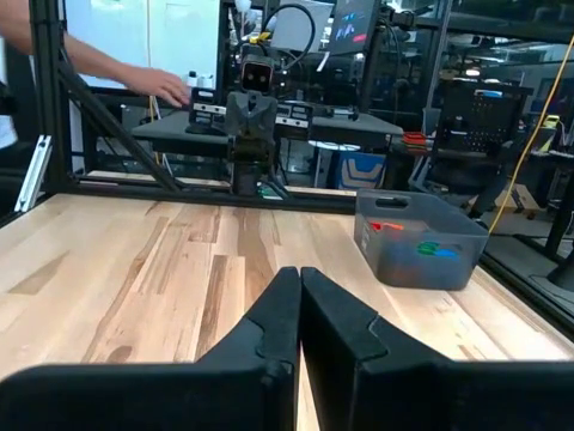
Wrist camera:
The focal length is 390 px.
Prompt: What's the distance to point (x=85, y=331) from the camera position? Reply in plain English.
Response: Roughly 358 millimetres from the viewpoint.

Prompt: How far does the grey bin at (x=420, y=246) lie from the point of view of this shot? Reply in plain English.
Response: That's 501 millimetres.

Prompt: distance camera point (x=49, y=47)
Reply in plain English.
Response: I'd say 622 millimetres.

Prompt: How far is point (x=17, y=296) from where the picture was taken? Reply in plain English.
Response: 393 millimetres or so.

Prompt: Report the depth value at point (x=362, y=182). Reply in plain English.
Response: It's about 3577 millimetres away.

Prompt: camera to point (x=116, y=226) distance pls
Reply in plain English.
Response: The camera is 597 millimetres from point (x=116, y=226).

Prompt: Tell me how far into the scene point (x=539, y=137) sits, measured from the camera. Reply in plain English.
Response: Depth: 2588 millimetres.

